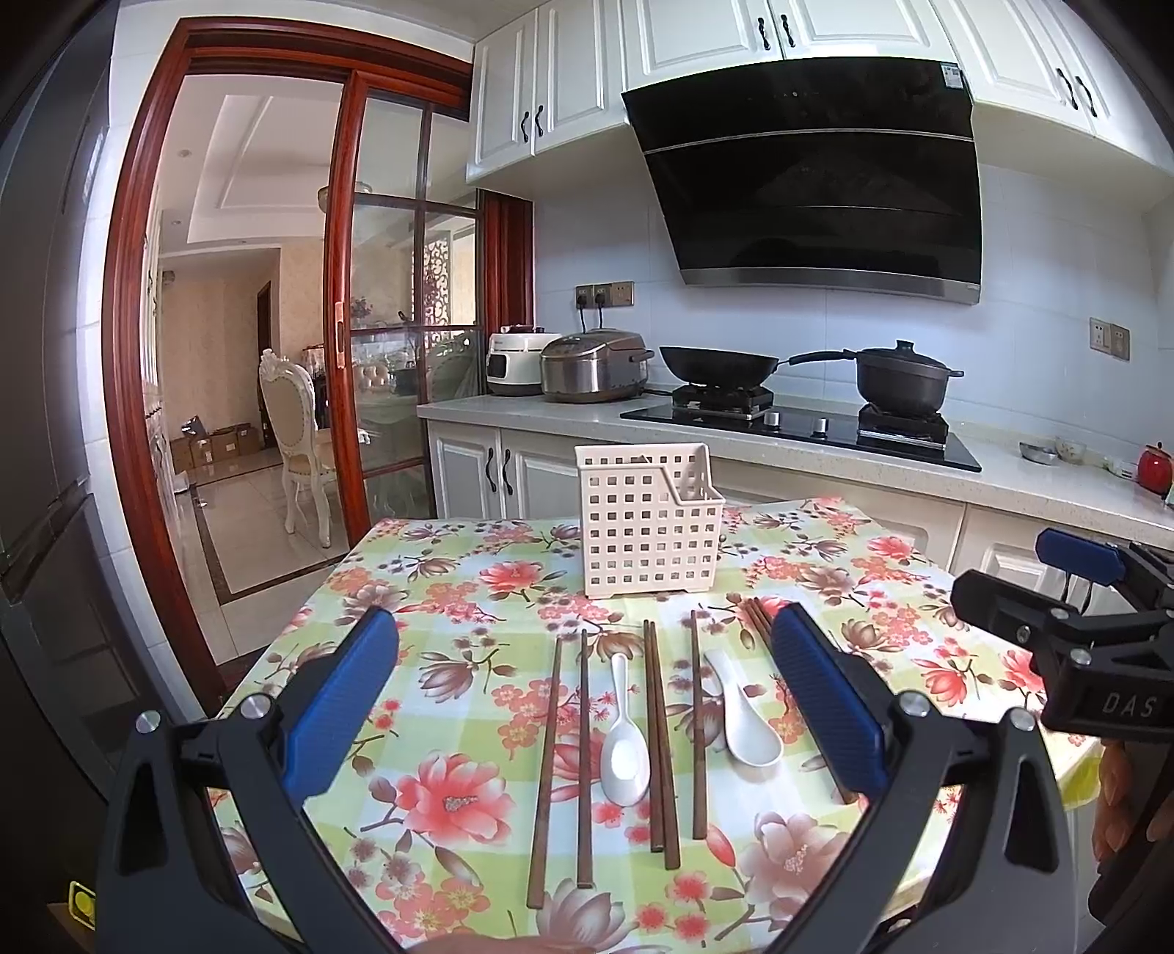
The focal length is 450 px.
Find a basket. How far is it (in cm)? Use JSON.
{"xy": [654, 505], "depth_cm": 44.0}
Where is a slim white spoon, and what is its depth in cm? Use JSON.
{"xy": [625, 770], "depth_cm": 24.4}
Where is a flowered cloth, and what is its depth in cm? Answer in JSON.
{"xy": [425, 820], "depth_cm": 21.1}
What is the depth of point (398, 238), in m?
1.396
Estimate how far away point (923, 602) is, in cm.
40.6
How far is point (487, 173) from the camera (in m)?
1.317
